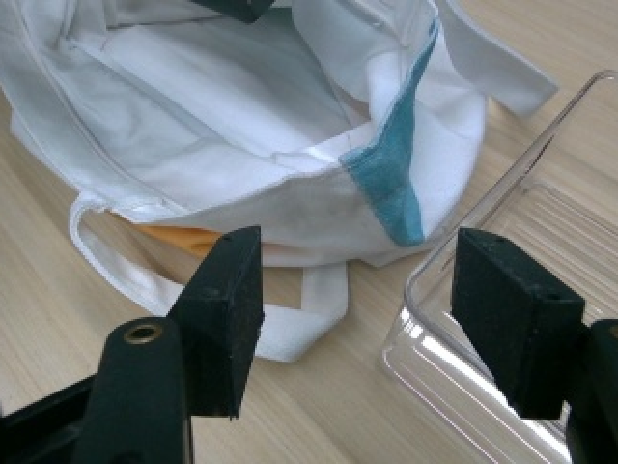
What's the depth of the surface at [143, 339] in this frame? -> 6.7 cm
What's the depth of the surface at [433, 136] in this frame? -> 18.5 cm
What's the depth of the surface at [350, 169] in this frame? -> 13.1 cm
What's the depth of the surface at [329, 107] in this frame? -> 28.2 cm
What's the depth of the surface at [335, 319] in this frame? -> 18.8 cm
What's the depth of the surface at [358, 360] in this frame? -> 19.6 cm
